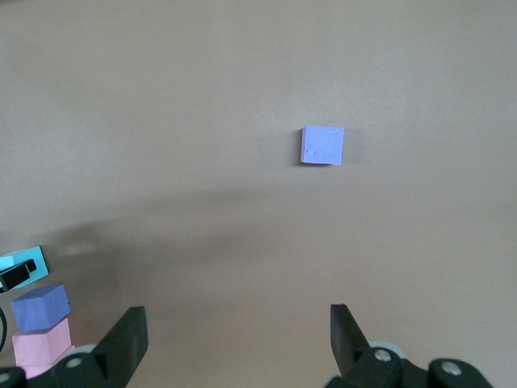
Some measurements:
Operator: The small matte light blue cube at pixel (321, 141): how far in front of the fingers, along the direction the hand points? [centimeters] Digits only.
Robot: 34.8
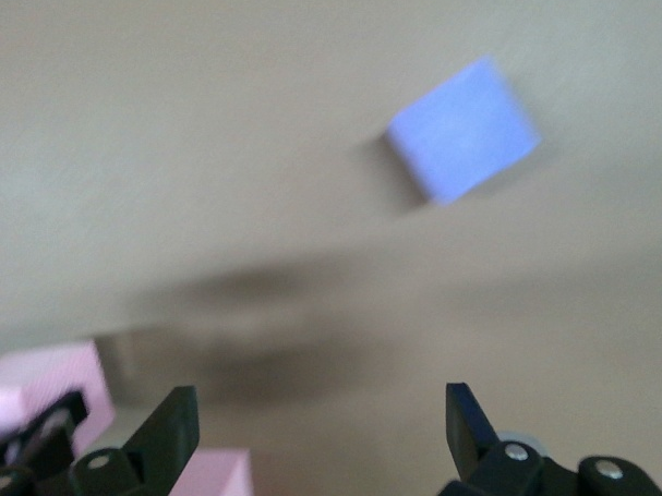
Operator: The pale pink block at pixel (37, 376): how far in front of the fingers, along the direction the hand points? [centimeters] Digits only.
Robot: 6.6
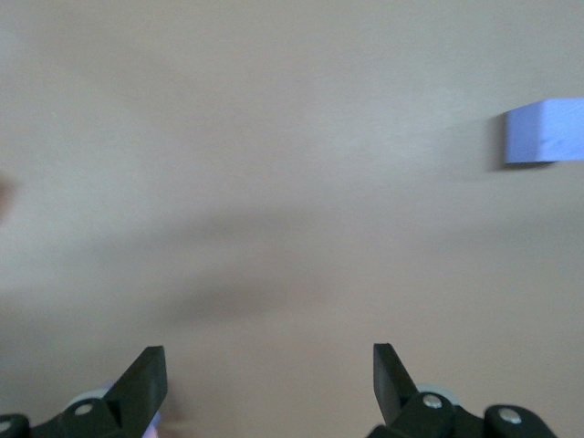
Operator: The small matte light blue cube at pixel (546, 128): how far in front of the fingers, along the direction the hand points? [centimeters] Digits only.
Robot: 19.0
